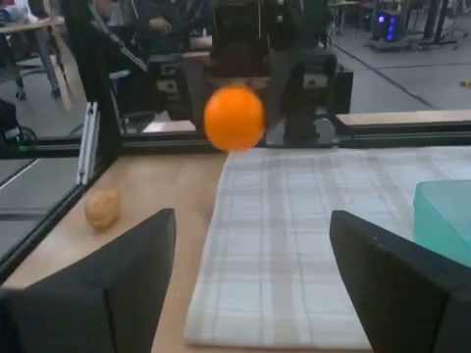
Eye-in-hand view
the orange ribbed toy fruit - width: 48 mm
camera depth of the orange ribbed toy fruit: 254 mm
